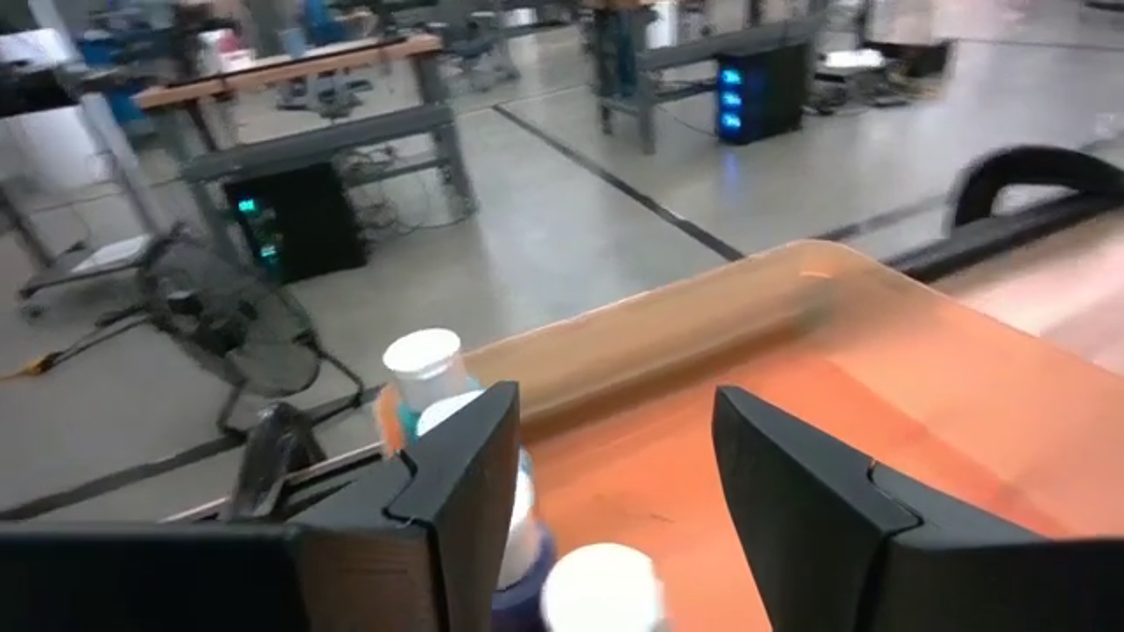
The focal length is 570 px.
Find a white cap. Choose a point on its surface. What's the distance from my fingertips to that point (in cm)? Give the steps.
Where the fingertips would meet: at (618, 421), depth: about 11.0 cm
White cap: at (603, 590), depth: about 12.7 cm
Ahead = object depth - fingertip depth = 12.7 - 11.0 = 1.7 cm
Right of the fingertips: about -0.2 cm
Down from the fingertips: about 4.1 cm
Straight-line distance = sqrt(ahead^2 + right^2 + down^2) = sqrt(1.7^2 + (-0.2)^2 + 4.1^2) = 4.4 cm
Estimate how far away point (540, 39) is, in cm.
591.5
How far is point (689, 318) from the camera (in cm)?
31.6
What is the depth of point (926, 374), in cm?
27.2
